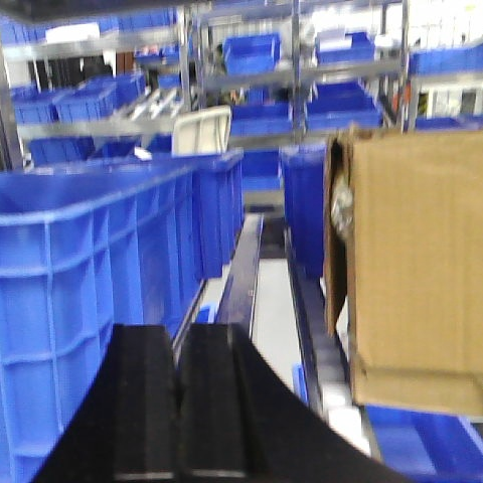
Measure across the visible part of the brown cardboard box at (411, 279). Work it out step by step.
Physical span ≈ 19.1 cm
Edge pixels: (411, 134), (411, 407)
Span in pixels = 407 − 134 = 273 px
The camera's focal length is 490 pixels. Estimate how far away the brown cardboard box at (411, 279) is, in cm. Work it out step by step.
Distance = focal length × physical span / span in pixels = 490 × 19.1 / 273 = 34.3 cm
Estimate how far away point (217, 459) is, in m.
0.07
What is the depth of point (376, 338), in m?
0.34
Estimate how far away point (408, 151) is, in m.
0.32
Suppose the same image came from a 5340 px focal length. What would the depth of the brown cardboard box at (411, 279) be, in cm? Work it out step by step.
Distance = focal length × physical span / span in pixels = 5340 × 19.1 / 273 = 373.6 cm
